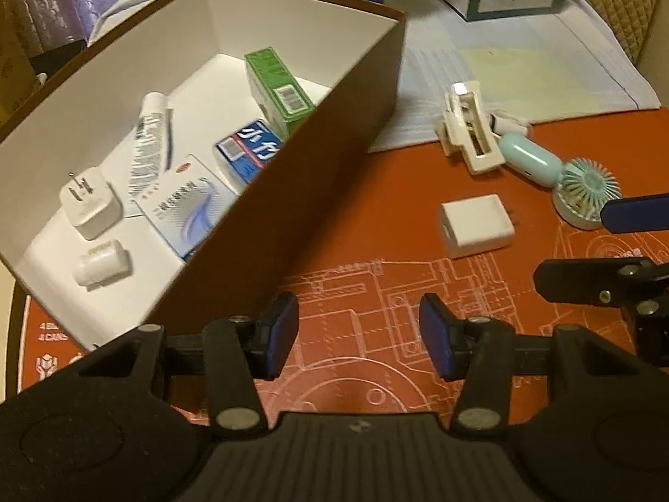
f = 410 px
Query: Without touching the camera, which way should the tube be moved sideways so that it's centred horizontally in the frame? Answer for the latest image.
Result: Right
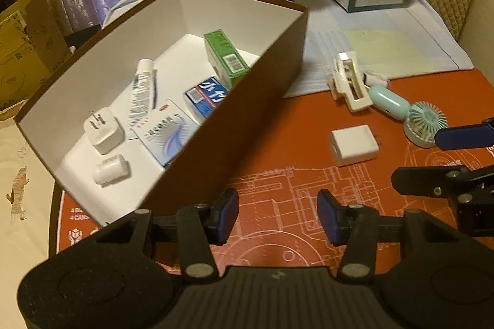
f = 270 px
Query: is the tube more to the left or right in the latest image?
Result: Left
